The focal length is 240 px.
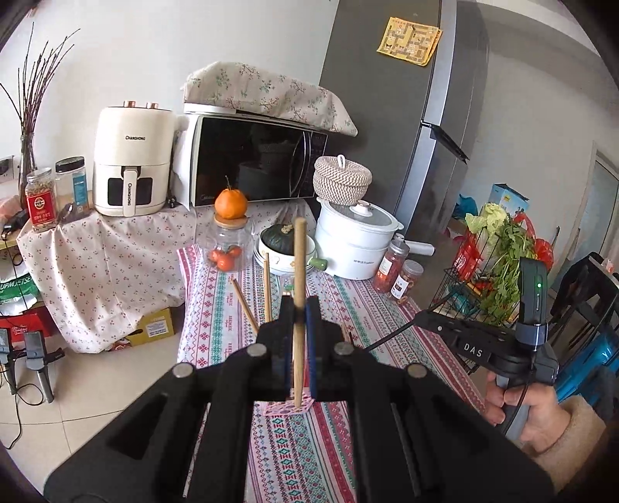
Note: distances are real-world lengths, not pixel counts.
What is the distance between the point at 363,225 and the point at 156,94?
78.1cm

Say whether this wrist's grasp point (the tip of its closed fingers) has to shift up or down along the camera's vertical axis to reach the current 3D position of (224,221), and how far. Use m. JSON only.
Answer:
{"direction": "up", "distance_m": 0.085}

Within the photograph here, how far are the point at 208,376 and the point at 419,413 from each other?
67 mm

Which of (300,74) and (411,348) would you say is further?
(300,74)

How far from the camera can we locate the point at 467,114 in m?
0.784

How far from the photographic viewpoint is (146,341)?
61.1 cm

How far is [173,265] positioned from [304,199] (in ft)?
1.772

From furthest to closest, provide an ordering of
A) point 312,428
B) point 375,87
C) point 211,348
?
point 375,87 → point 211,348 → point 312,428

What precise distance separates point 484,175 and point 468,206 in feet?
1.564

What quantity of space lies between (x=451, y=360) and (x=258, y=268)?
54.5 centimetres

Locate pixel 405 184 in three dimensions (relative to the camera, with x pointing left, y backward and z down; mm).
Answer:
(-375, -761, -206)

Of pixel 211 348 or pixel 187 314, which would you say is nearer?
pixel 211 348

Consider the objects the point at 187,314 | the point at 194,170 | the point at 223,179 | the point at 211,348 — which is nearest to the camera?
the point at 211,348

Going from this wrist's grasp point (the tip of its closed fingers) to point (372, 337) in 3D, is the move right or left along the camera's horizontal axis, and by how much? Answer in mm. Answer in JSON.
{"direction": "right", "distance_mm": 163}

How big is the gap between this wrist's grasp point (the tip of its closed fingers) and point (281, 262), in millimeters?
444

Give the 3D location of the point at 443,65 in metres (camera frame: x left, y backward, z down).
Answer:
(-0.491, -0.524, -0.607)

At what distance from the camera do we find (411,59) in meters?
0.594

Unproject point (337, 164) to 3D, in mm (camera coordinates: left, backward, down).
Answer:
(-112, -656, -229)

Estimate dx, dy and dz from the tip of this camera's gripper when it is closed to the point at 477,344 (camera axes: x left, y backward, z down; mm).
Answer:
(-147, -10, 48)

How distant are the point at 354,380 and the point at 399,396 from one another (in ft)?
0.057

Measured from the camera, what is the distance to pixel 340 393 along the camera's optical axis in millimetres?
65

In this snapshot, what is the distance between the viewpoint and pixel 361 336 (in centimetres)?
47.9

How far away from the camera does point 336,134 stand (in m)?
0.930

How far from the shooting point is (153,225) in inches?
22.20

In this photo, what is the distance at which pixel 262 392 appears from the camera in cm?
6.5

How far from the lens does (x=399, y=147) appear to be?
2.445ft

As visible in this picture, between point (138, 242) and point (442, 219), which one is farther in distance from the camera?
point (442, 219)
